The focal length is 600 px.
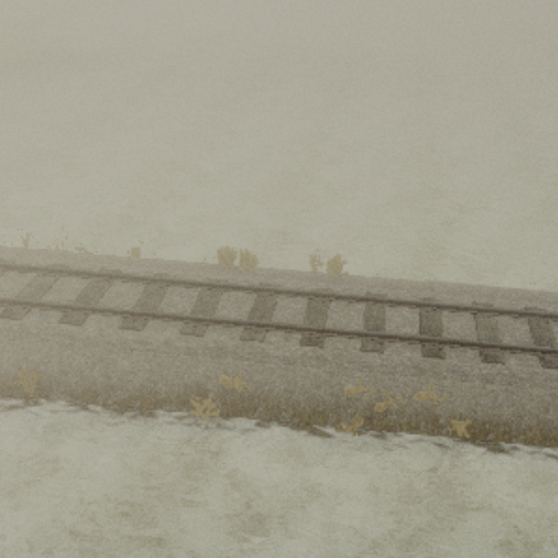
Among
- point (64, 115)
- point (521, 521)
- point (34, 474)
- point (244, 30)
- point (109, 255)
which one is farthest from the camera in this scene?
point (244, 30)

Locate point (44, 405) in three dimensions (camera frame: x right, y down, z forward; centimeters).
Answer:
(-499, 283, 1358)

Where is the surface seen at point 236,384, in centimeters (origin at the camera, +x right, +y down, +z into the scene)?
(-83, 229, 1268)

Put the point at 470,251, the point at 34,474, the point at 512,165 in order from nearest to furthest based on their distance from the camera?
the point at 34,474 < the point at 470,251 < the point at 512,165

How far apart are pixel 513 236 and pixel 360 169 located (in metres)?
8.05

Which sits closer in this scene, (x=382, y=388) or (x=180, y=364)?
(x=382, y=388)

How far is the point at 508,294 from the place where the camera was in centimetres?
1603

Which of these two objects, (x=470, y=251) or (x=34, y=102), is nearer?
(x=470, y=251)

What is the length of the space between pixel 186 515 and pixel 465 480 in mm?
5728

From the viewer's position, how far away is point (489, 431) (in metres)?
12.1

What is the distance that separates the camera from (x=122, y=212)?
22.9m

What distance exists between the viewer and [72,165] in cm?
2606

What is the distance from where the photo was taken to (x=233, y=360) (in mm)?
13738

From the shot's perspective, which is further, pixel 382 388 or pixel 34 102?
pixel 34 102

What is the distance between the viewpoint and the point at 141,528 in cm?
1125

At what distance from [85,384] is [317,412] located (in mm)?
5109

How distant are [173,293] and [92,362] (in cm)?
291

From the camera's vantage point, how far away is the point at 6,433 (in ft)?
43.8
